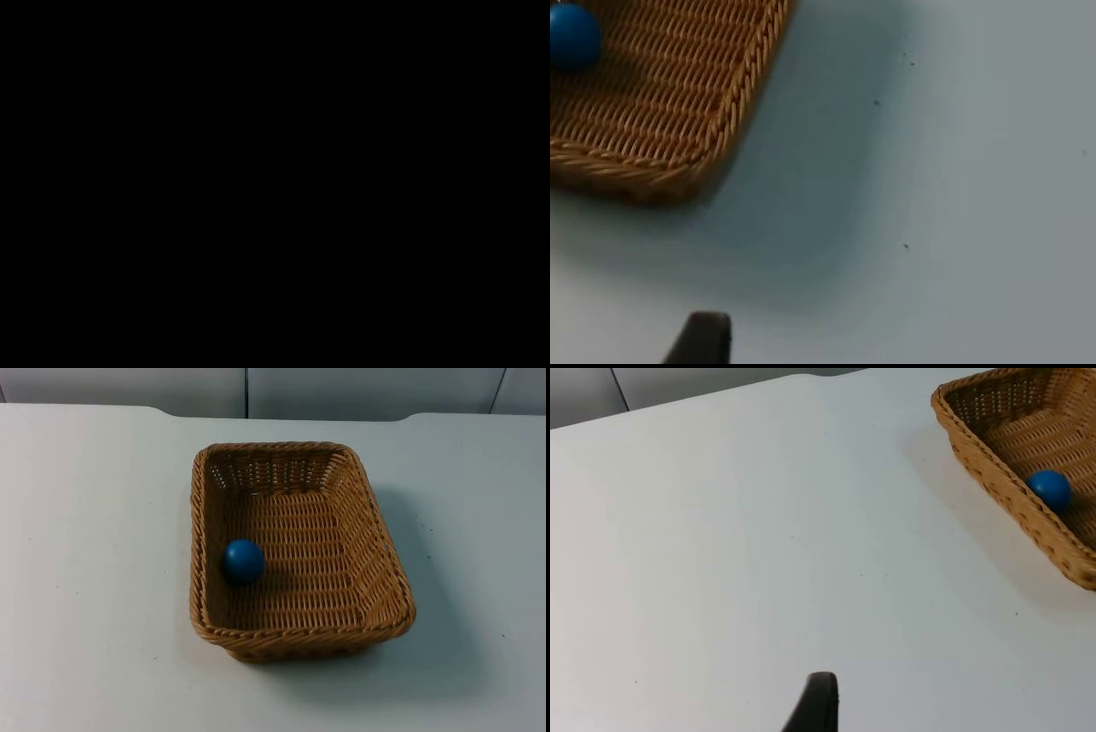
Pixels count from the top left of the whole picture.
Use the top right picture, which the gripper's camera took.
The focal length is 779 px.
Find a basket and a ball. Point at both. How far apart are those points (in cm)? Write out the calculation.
Basket: pixel (559, 150), depth ~ 41.7 cm
Ball: pixel (569, 36), depth ~ 50.8 cm
Offset across the image ~ 7.7 cm
Depth offset = 50.8 - 41.7 = 9.1 cm
Total distance = sqrt(offset across the image**2 + depth offset**2) = sqrt(7.7**2 + 9.1**2) = 11.9 cm
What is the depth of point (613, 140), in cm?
49.4
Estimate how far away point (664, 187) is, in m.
0.443
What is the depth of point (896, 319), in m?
0.431
